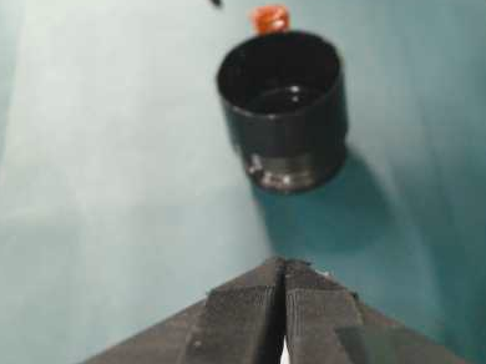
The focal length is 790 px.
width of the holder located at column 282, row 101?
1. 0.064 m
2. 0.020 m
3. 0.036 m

1. 0.064 m

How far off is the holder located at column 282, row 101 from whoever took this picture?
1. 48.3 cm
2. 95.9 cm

1. 48.3 cm

